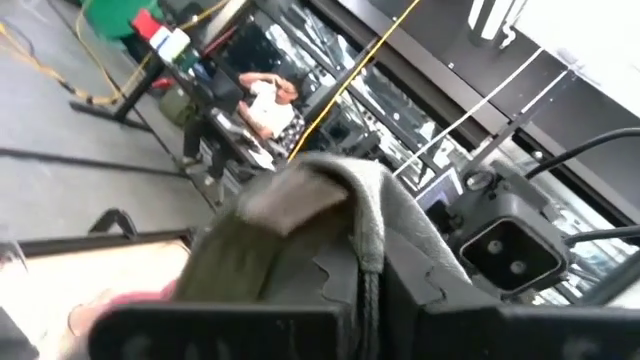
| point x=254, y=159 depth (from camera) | 212.5 centimetres |
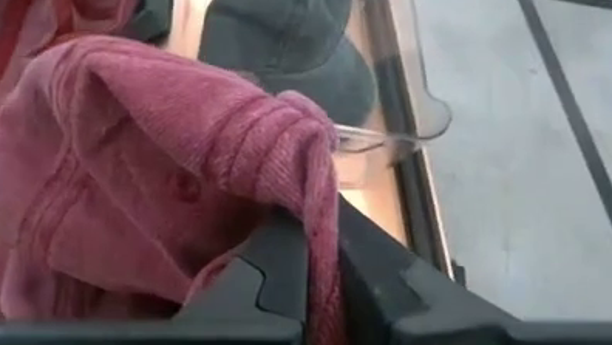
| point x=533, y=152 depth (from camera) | 174.4 centimetres |
